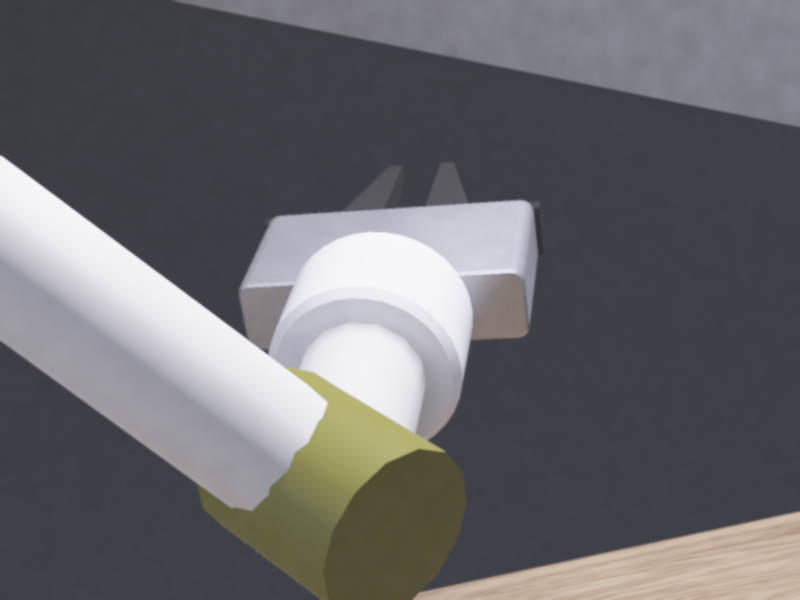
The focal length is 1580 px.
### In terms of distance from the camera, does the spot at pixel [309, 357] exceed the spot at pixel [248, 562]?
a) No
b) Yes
a) No

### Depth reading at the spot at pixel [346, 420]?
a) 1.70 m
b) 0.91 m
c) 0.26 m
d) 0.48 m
d) 0.48 m

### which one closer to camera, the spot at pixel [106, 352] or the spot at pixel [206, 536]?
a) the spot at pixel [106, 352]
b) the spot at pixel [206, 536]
a) the spot at pixel [106, 352]

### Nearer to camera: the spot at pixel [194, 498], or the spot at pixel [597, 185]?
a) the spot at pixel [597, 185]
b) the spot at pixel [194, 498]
b) the spot at pixel [194, 498]

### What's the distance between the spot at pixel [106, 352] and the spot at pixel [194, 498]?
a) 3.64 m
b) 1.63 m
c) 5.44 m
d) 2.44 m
b) 1.63 m

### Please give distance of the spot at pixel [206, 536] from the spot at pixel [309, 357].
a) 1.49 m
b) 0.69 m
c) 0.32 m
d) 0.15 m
a) 1.49 m

